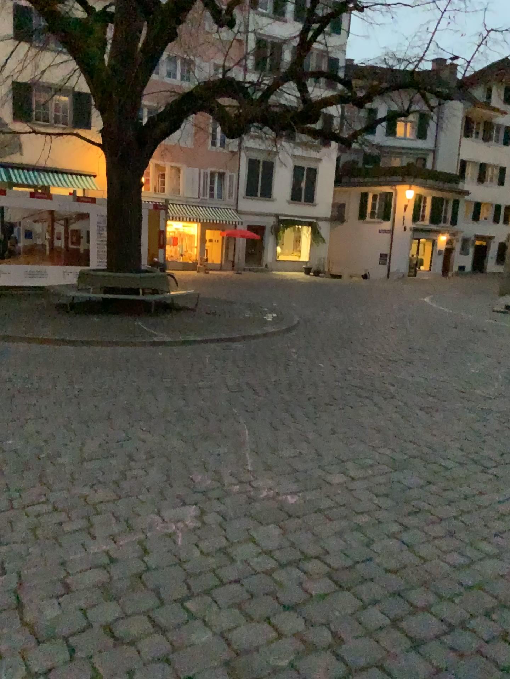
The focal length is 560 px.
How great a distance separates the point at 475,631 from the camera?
6.86ft

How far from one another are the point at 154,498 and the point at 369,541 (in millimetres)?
1166

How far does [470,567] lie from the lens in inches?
100

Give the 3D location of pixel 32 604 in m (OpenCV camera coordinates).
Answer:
(-0.82, 1.01, 2.08)

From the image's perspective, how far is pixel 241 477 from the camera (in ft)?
11.3

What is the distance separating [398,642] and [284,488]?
1.35 m

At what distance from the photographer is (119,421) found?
4371 millimetres

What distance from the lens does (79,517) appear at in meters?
2.82

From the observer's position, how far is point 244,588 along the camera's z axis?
2.27 metres

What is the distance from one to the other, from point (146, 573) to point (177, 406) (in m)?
2.56

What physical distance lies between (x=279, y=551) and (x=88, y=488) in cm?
122

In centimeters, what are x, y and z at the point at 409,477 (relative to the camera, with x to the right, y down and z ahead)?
(99, 93, 358)

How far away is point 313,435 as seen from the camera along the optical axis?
4.31 metres

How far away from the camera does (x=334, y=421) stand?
466 cm

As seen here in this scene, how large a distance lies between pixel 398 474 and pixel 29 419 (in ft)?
9.04

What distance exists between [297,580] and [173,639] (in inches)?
24.1

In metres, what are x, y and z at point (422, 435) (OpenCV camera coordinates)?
(1.33, 0.81, 4.44)

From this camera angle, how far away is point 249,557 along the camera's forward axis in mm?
2516
